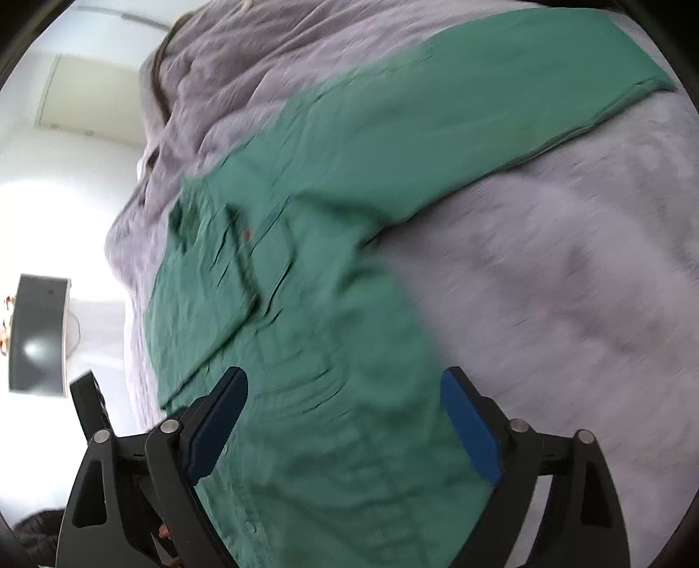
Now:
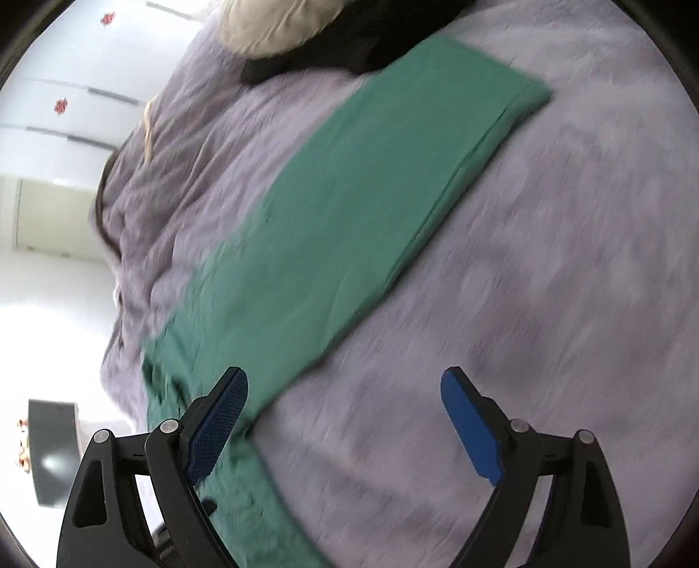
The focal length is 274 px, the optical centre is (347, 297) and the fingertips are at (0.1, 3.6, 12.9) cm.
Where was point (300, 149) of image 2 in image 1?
[474, 20]
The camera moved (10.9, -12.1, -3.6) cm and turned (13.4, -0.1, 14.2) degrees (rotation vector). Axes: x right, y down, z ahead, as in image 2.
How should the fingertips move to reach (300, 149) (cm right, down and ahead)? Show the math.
Match in image 1: (474, 20)
Lens distortion: too large to triangulate
Depth by eye ≈ 25.6 cm
Right of the camera ≈ -5.0 cm
Down from the camera ≈ -15.7 cm
Offset = (right, down, depth) - fingertips = (-5.0, -15.7, 25.6) - (0.1, 3.6, 12.9) = (-5.1, -19.3, 12.7) cm
Would closing now pinch that exact spot? no
